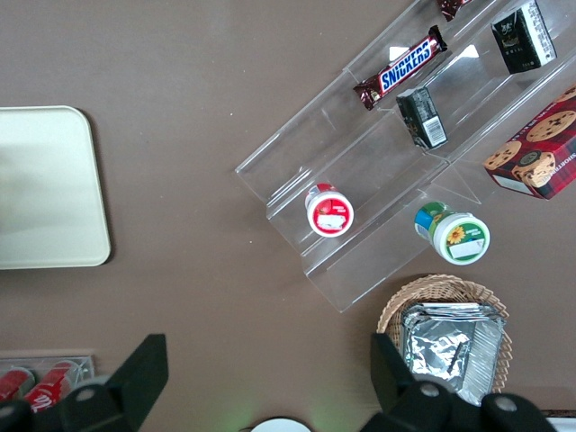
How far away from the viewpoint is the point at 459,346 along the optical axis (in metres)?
0.605

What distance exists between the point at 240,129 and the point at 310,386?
492 mm

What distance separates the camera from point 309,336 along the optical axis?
0.655m

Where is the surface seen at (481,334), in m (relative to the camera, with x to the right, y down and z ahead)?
(0.313, 0.202, 0.599)

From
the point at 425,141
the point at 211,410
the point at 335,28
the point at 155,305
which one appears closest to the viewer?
the point at 425,141

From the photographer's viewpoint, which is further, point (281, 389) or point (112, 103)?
point (281, 389)

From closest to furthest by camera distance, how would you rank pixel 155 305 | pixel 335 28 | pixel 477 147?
1. pixel 335 28
2. pixel 477 147
3. pixel 155 305

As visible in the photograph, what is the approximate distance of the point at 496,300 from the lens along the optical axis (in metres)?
0.608

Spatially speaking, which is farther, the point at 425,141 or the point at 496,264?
the point at 496,264

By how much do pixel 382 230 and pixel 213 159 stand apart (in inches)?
11.39

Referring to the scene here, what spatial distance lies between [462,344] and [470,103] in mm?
394

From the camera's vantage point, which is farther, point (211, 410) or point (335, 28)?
point (211, 410)

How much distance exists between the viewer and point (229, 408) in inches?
27.12

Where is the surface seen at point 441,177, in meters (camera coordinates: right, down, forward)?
(0.229, -0.055, 0.555)

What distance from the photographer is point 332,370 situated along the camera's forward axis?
674 millimetres

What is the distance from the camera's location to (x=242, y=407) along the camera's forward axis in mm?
689

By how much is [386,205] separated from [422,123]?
0.602ft

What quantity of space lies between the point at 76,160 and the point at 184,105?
189 mm

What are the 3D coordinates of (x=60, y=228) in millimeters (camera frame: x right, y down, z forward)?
(-380, 24, 587)

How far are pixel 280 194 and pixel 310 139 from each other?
0.100 meters

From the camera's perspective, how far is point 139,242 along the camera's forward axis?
598 millimetres

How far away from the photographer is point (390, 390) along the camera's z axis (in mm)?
113

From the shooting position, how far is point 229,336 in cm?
64.9
